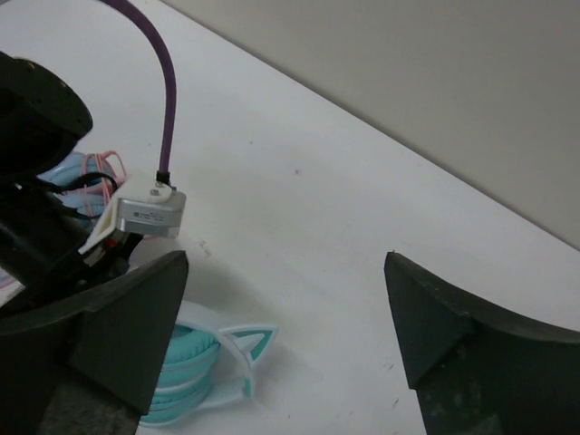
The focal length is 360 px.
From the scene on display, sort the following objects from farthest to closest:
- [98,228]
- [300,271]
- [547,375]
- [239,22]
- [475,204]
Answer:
[239,22] > [475,204] > [300,271] > [98,228] > [547,375]

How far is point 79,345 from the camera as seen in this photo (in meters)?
0.078

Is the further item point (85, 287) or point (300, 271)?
point (300, 271)

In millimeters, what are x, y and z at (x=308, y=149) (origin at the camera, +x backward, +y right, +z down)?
(-527, 16, -96)

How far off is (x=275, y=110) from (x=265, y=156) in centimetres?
8.9

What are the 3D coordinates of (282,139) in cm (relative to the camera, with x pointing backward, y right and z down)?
(-53.0, -2.3, -11.3)

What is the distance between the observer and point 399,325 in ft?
0.428

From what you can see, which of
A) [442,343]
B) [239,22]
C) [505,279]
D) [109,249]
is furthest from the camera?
[239,22]

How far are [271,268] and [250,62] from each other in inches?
13.97

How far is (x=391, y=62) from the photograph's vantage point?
0.467 meters

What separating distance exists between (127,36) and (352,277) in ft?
1.741

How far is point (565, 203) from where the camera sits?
0.467 meters

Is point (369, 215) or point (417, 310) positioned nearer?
point (417, 310)

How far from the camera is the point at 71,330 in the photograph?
7.5 centimetres

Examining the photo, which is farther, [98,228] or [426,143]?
[426,143]

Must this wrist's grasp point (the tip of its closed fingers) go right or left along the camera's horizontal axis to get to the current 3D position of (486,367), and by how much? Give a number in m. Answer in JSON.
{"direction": "right", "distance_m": 0.043}

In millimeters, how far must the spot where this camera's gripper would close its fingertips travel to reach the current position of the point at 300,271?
300

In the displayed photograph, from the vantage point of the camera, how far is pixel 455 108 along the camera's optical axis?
1.508 feet

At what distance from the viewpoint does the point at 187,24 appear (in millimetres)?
611

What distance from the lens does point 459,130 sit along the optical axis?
480 mm

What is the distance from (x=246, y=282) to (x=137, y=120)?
289mm

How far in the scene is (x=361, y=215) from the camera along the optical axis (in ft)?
1.606

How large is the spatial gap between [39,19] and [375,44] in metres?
0.546

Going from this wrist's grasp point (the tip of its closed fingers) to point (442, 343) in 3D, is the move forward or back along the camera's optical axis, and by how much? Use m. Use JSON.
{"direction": "back", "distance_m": 0.058}

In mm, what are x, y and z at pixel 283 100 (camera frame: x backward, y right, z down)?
(-563, -23, -182)

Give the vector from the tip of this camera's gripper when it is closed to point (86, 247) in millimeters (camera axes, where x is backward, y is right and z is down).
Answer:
(-103, -146, 5)

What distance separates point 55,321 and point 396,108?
1.686ft
